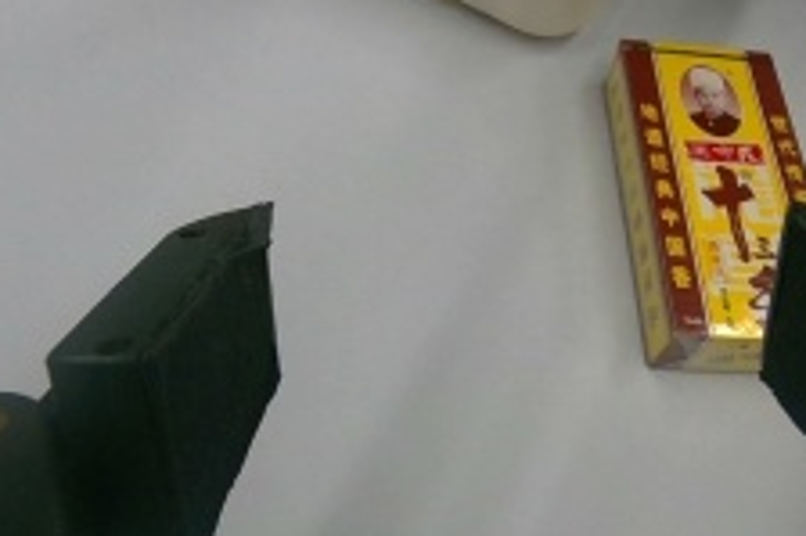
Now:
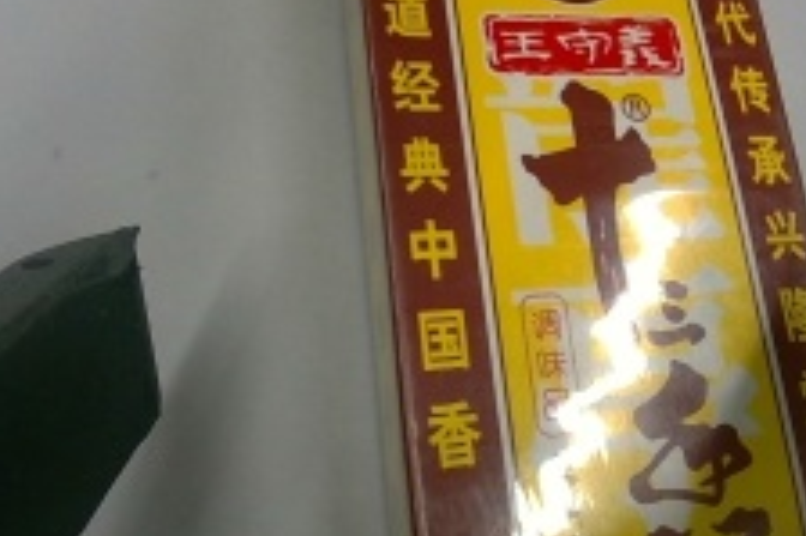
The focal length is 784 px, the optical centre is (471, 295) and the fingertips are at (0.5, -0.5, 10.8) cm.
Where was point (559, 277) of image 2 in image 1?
[718, 230]
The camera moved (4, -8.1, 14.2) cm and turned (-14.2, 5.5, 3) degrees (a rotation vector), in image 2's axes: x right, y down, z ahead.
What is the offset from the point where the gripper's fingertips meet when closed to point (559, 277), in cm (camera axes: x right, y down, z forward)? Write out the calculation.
In image 1: (718, 230)
Lens distortion: small
Without the rotation = (718, 230) rotated by (14.2, -5.5, -3) degrees = (639, 19)
Disparity in y = 19 - 277 = -258 px
Pixels from centre = 19 - 295 = -276 px
Depth = (focal length * move down - pixels from centre * move ahead) / disparity = (784 * (-8.1) - (-276) * 14.2) / (-258) = (-6350.4 - (-3919.2)) / (-258) = -2431.2 / (-258) = 9.4 cm
Right of the camera = (x - centre x) * depth / focal length = (559 - 471) * 9.4 / 784 = 1.1 cm
Down from the camera = (y - centre y) * depth / focal length = (277 - 295) * 9.4 / 784 = -0.2 cm
Offset = (right, down, depth) - fingertips = (1.1, -0.2, 9.4) - (0.5, -0.5, 10.8) = (0.6, 0.3, -1.4) cm
Would closing now pinch that exact spot? yes
